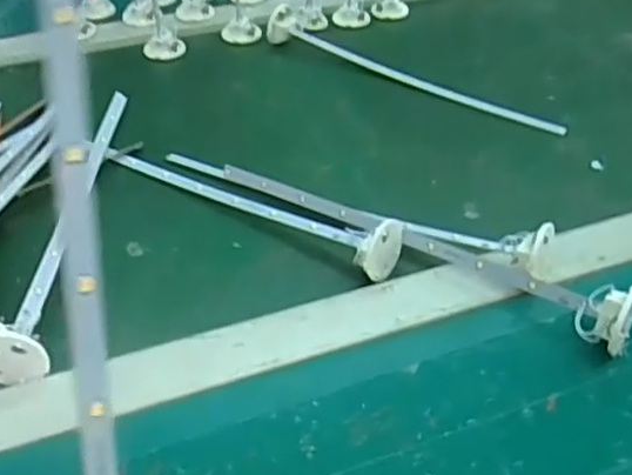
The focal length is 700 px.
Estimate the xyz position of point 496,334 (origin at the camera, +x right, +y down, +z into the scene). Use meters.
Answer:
(0.103, 0.055, 0.399)

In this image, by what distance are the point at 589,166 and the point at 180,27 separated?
428 millimetres

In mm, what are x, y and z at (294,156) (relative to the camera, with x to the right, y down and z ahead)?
(-17, -63, 552)

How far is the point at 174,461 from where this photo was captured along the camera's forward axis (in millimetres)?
337

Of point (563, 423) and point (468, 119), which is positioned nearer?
point (563, 423)

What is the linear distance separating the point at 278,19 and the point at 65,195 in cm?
54.5

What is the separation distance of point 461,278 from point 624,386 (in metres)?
0.109

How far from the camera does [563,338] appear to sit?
39.5 centimetres

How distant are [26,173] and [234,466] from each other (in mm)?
284

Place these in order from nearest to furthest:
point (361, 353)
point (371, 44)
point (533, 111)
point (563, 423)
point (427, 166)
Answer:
point (563, 423)
point (361, 353)
point (427, 166)
point (533, 111)
point (371, 44)

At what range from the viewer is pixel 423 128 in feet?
1.881

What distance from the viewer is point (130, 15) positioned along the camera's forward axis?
73.1 cm

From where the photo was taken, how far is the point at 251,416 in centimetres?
35.9

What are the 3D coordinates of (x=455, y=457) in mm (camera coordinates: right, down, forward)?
(67, 107, 338)

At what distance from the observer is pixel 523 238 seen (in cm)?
42.4

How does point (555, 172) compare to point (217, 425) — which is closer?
point (217, 425)

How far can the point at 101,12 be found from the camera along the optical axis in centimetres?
73.1

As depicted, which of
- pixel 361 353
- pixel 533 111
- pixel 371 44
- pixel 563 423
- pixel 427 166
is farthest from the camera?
pixel 371 44

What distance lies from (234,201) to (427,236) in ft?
0.457

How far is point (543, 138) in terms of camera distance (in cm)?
56.8

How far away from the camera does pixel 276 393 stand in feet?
1.214

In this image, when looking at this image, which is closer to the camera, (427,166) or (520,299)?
(520,299)

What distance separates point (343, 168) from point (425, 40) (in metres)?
0.266
